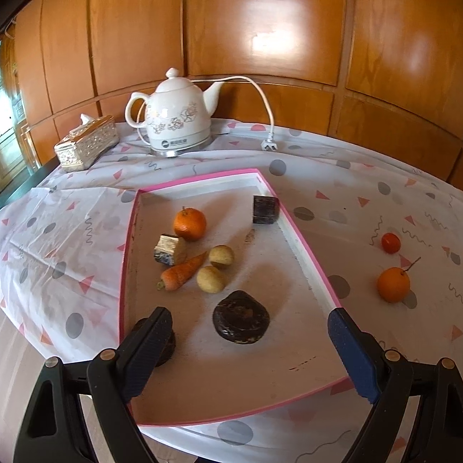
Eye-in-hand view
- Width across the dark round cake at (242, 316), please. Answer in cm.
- 4.5 centimetres
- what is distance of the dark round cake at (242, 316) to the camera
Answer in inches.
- 6.7 inches
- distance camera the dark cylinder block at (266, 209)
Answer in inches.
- 10.0 inches
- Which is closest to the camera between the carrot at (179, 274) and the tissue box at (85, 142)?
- The carrot
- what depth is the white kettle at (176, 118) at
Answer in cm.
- 36.9 centimetres
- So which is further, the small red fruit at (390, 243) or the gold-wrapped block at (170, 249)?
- The small red fruit
